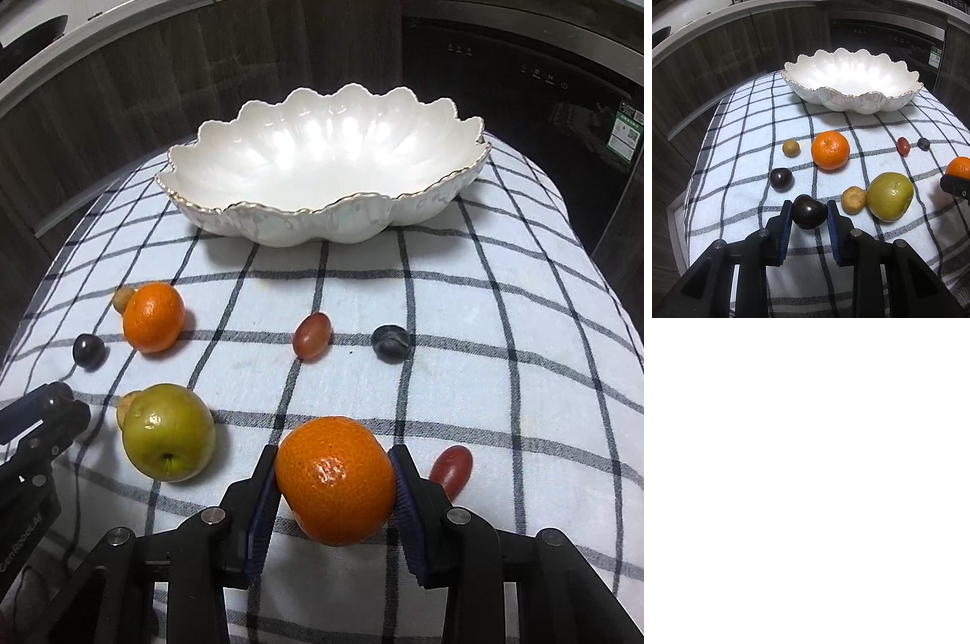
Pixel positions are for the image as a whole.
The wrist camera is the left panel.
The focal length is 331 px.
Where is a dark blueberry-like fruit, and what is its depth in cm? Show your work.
Position in the image: (390, 343)
Edges: (371, 344), (410, 344)
Apparent span = 410 − 371 = 39 px
True span ≈ 2.2 cm
Depth = focal length × true span / apparent span = 331 × 2.2 / 39 = 18.7 cm
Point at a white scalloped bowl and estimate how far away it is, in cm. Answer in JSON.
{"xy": [330, 221], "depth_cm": 17.6}
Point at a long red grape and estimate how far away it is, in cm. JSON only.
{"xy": [452, 467], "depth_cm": 13.7}
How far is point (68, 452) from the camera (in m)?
0.16
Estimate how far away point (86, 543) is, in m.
0.14
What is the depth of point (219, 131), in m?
0.28
